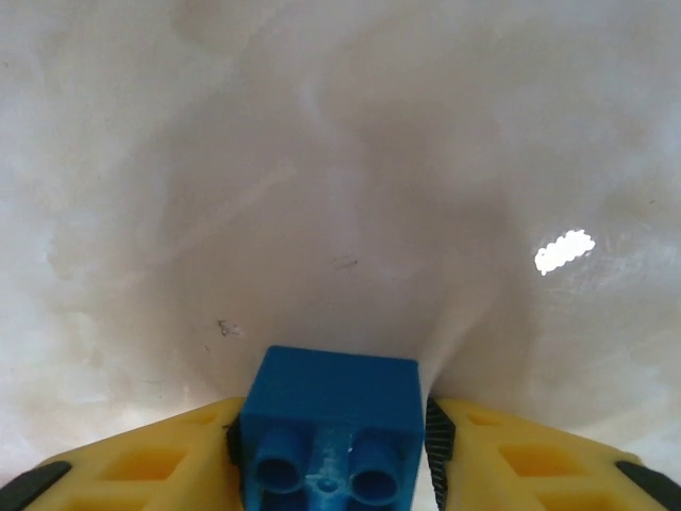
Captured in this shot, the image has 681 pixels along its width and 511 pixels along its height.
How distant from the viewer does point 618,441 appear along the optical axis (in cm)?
9.0

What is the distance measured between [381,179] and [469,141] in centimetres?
1.6

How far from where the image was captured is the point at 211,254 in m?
0.081

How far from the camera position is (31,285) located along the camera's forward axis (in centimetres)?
8.9

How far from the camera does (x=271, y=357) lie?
85 mm

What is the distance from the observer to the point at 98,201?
0.260ft

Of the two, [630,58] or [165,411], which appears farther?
[165,411]

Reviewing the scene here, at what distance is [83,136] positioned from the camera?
0.244ft

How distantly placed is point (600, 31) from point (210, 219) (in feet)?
0.229

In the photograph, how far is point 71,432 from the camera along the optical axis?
106 mm

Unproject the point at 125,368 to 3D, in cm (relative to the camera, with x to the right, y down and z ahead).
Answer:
(-4.9, 2.5, 9.5)

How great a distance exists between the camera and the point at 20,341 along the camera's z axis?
95mm

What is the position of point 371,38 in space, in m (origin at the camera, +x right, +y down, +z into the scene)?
(0.005, -0.034, 0.064)

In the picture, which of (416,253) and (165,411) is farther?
(165,411)

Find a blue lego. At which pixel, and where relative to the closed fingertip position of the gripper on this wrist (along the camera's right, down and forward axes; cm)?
[328, 421], offset (-0.3, -0.8, -2.2)

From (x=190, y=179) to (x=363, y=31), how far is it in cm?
3.9

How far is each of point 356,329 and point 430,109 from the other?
4.4 centimetres
